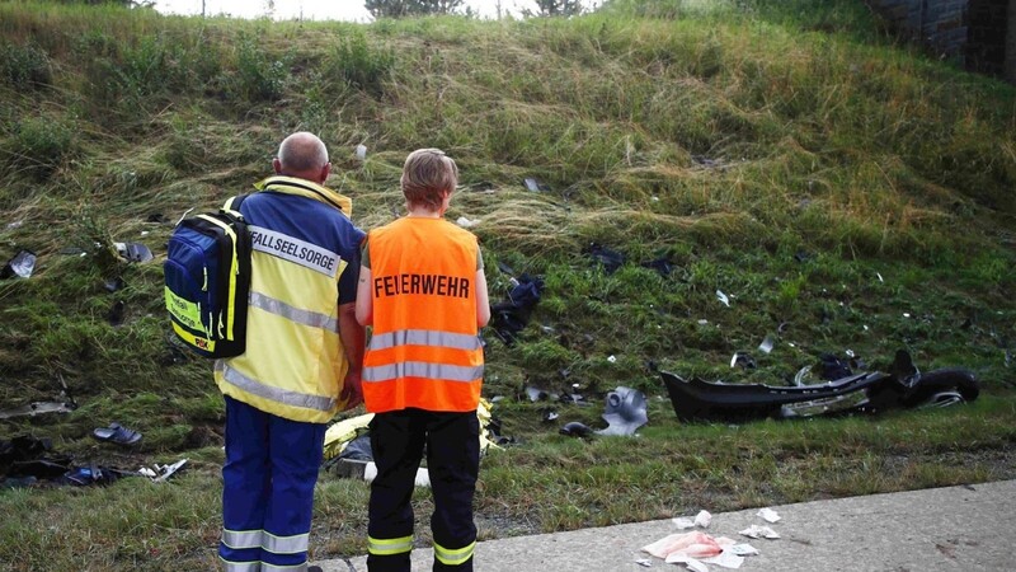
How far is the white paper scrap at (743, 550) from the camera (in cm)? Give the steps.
Edge pixels: (723, 548), (758, 551)
Physical size ≈ 16.4 cm
Apparent size = √((758 − 723)² + (551 − 548)²) = 35 px
Focal length ≈ 970 px
Depth = focal length × physical size / apparent size = 970 × 16.4 / 35 = 454.5 cm
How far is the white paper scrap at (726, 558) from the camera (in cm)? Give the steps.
Edge pixels: (702, 559), (738, 568)
Physical size ≈ 16.6 cm
Apparent size = √((738 − 702)² + (568 − 559)²) = 37 px
Depth = focal length × physical size / apparent size = 970 × 16.6 / 37 = 435.2 cm
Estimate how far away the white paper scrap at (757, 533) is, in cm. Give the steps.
Edge pixels: (738, 533), (780, 534)
Physical size ≈ 20.1 cm
Apparent size = √((780 − 738)² + (534 − 533)²) = 42 px
Depth = focal length × physical size / apparent size = 970 × 20.1 / 42 = 464.2 cm
